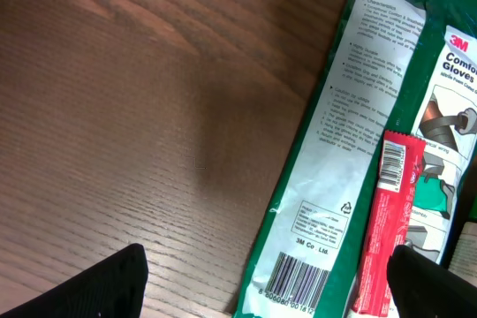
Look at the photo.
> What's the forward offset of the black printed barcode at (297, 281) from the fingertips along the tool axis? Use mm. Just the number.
65
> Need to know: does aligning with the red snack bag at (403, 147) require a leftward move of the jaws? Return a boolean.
false
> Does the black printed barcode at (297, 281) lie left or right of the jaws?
right
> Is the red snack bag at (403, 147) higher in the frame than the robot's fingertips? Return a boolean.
true
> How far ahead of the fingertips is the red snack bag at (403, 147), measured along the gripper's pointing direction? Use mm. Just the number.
109
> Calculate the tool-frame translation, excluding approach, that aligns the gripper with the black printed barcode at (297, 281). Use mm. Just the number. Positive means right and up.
[22, -85]
